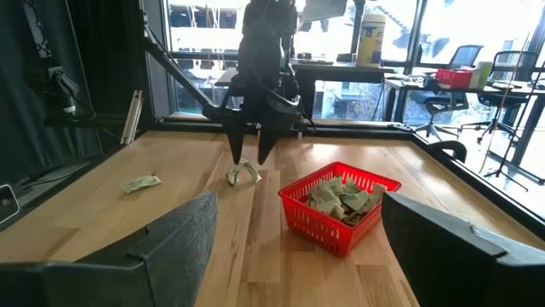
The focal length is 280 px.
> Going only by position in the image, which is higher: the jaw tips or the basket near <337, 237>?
the jaw tips
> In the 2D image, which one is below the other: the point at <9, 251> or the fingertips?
the point at <9, 251>
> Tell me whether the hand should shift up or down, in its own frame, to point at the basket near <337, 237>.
down
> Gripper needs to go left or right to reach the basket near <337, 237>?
right
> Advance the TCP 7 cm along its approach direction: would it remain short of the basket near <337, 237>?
yes
